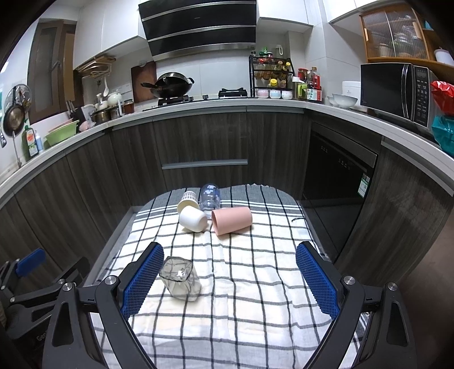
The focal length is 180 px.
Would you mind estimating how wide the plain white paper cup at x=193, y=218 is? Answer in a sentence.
I'd put it at 8.3 centimetres.
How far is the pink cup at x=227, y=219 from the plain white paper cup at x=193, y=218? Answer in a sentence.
I get 9.9 centimetres.
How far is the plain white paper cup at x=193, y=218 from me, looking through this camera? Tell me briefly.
Close to 48.7 centimetres.
